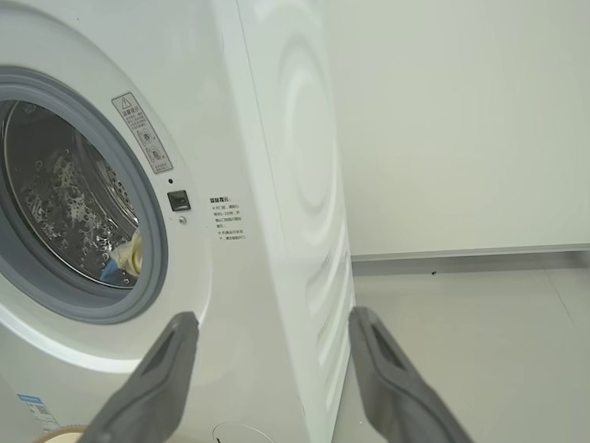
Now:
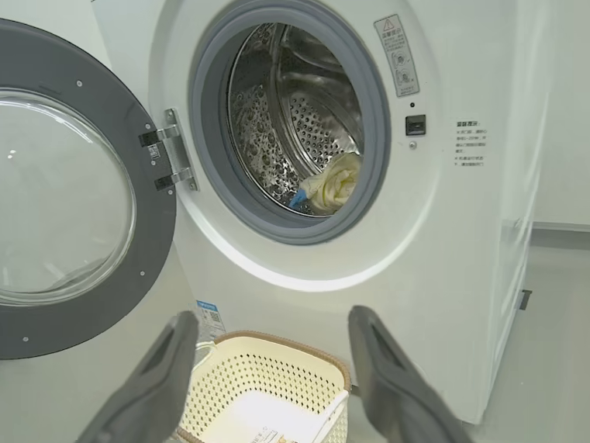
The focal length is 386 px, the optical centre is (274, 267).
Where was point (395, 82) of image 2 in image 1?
[148, 159]
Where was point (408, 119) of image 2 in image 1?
[170, 194]
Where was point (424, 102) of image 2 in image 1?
[180, 178]
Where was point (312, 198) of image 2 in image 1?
[124, 267]
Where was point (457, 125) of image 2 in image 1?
[211, 201]
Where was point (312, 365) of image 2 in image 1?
out of view
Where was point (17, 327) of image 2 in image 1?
out of view
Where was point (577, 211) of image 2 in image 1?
[395, 240]
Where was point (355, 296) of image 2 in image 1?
hidden
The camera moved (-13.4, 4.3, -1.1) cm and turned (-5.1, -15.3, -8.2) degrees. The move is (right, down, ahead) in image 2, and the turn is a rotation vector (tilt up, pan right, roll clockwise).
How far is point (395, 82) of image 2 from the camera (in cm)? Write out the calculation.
Match in image 1: (148, 159)
Lens distortion: small
Without the rotation = (148, 159) rotated by (5.1, 15.3, 8.2) degrees = (272, 117)
Disparity in x = 272 − 395 = -123 px
Pixels from centre = 272 − 274 = -2 px
Depth = (focal length × move right − pixels from centre × move ahead) / disparity = (386 × (-13.4) − (-2) × (-1.1)) / (-123) = (-5172.4 − 2.2) / (-123) = -5174.6 / (-123) = 42.1 cm
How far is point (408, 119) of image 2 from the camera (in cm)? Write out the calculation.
Match in image 1: (170, 194)
Lens distortion: small
Without the rotation = (170, 194) rotated by (5.1, 15.3, 8.2) degrees = (288, 154)
Disparity in x = 288 − 408 = -120 px
Pixels from centre = 288 − 274 = 14 px
Depth = (focal length × move right − pixels from centre × move ahead) / disparity = (386 × (-13.4) − 14 × (-1.1)) / (-120) = (-5172.4 − (-15.4)) / (-120) = -5157 / (-120) = 43.0 cm
